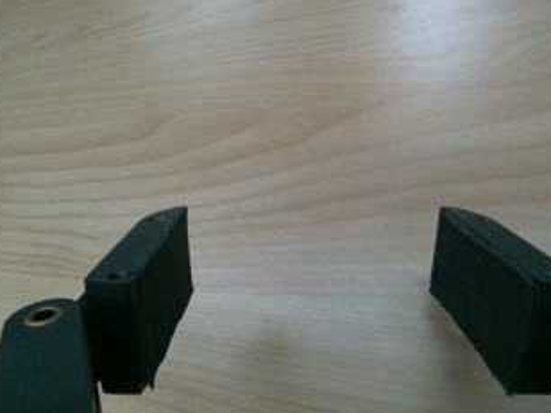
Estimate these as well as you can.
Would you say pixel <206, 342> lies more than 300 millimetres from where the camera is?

nope

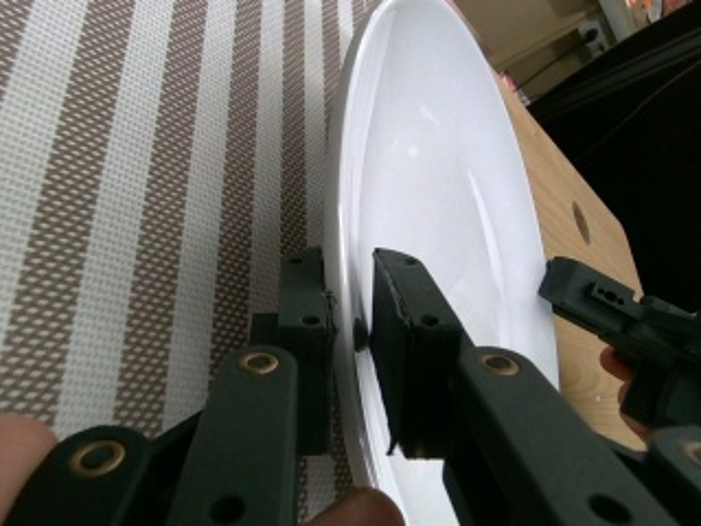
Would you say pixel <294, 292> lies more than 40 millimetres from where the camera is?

yep

